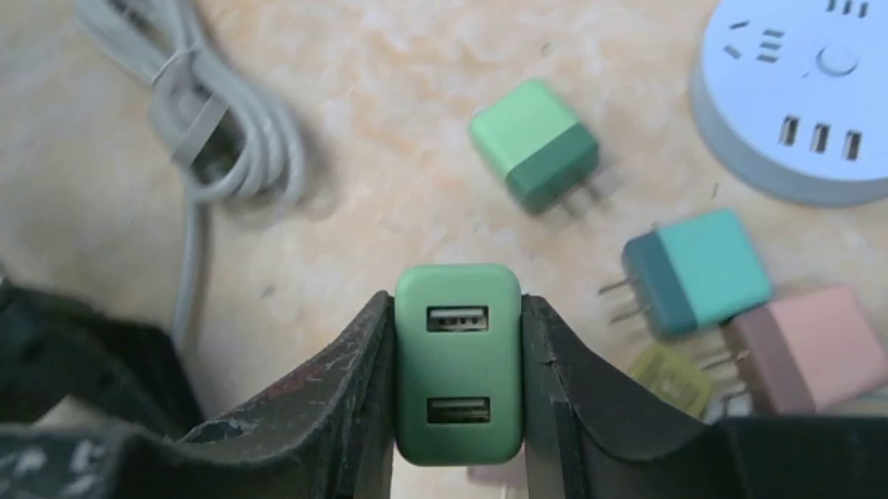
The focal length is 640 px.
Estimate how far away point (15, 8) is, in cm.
37.1
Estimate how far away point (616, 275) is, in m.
0.275
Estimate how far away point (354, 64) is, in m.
0.327
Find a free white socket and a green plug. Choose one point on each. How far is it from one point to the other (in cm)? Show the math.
Free white socket: at (836, 79), depth: about 26.0 cm
Green plug: at (459, 382), depth: about 12.4 cm
Difference across the image: about 17.2 cm
Depth difference = 26.0 - 12.4 = 13.6 cm
Total distance = sqrt(difference across the image^2 + depth difference^2) = sqrt(17.2^2 + 13.6^2) = 21.9 cm
